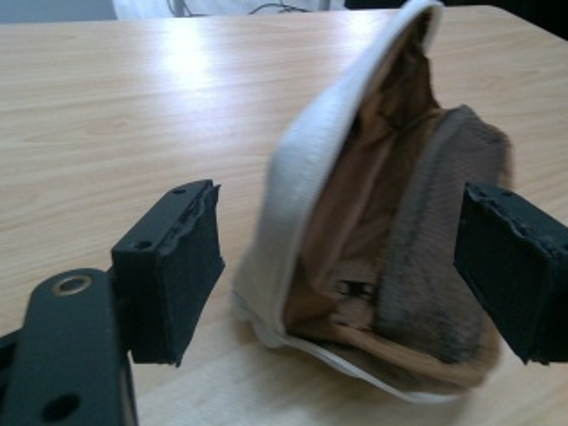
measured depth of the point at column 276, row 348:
0.187 m
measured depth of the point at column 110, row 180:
0.258 m
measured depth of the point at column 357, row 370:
0.151 m
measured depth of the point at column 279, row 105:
0.342 m
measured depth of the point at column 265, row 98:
0.349 m
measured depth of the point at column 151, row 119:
0.310 m
